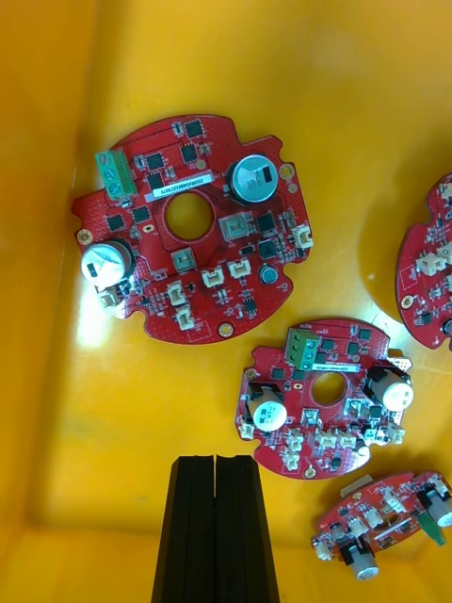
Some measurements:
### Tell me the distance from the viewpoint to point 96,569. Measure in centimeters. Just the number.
20

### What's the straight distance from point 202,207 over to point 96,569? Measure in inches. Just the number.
8

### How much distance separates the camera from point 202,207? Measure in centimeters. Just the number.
15

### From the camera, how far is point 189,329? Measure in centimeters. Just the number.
15

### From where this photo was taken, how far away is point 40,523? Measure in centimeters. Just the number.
21

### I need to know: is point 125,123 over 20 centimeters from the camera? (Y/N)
N.

